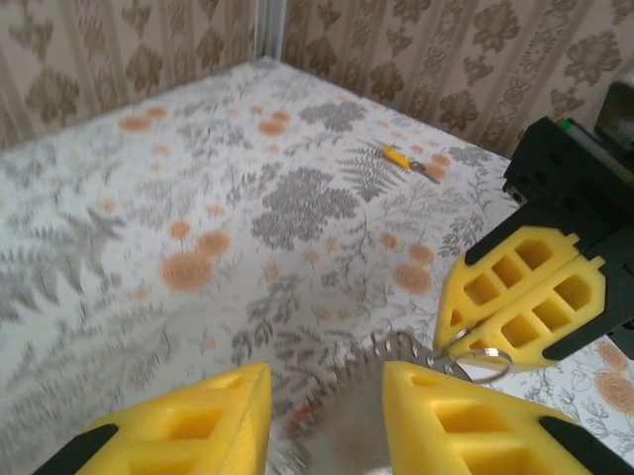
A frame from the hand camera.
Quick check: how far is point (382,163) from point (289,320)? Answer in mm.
294
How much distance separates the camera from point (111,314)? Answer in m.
0.309
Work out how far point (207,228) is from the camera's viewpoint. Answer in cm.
39.5
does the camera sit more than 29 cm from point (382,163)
yep
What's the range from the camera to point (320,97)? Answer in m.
0.661
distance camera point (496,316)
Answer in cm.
14.4
